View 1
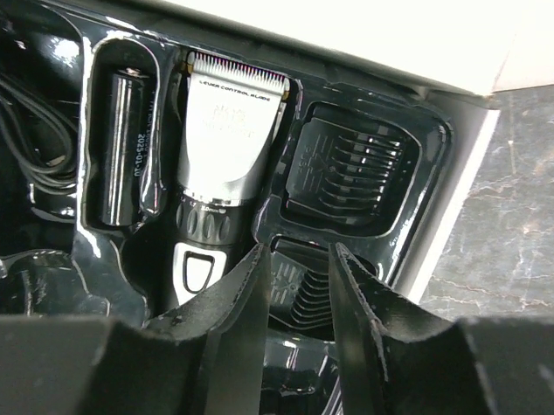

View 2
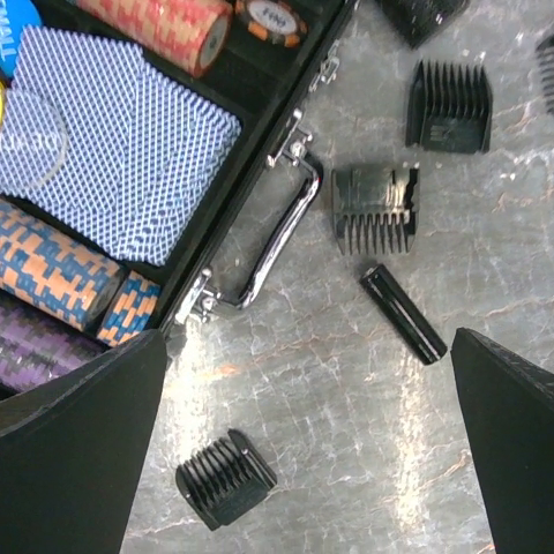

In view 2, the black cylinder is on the right.
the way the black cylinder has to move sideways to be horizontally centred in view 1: right.
